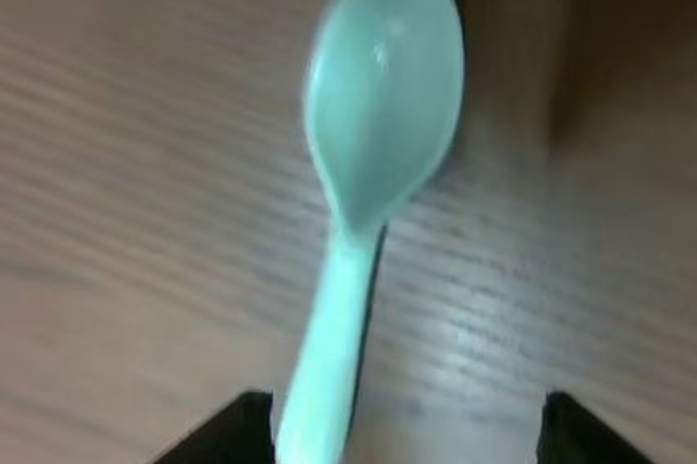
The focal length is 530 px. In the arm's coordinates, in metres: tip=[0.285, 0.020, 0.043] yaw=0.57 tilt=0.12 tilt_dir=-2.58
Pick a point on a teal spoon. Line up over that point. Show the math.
Teal spoon: pixel (386, 67)
Where the gripper would land: (417, 271)
Offset right in the image ≈ -0.006 m
Offset up in the image ≈ 0.055 m
Image right, in the arm's axes = (cos(yaw), sin(yaw)) = (cos(0.57), sin(0.57)) = (0.842, 0.540)
Image up, in the arm's axes = (-sin(yaw), cos(yaw)) = (-0.540, 0.842)
Move = offset right * image right + offset up * image up = -0.006 * (0.842, 0.540) + 0.055 * (-0.540, 0.842) = (-0.035, 0.043) m
New position = tip + move = (0.285, 0.020) + (-0.035, 0.043) = (0.250, 0.063) m
Length of the move = sqrt((-0.035)^2 + 0.043^2) = 0.055 m
Lined up before the move (within 0.02 m)? 0.055 >= 0.02, so no
